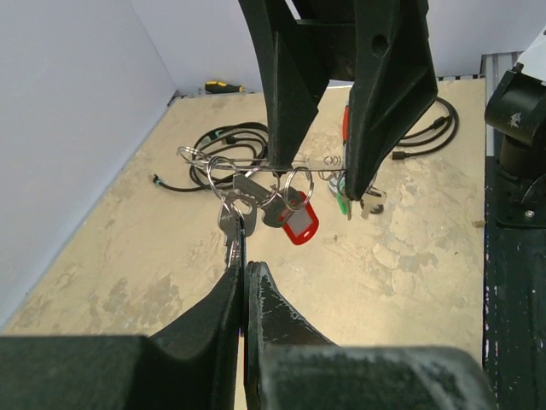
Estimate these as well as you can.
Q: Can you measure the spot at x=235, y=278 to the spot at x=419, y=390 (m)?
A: 0.094 m
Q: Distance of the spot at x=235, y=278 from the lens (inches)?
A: 4.8 in
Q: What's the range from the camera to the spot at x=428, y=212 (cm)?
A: 51.4 cm
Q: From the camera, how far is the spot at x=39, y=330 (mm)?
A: 585 mm
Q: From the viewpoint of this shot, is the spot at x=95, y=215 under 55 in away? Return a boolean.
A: True
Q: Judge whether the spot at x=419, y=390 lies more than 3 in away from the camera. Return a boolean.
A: False
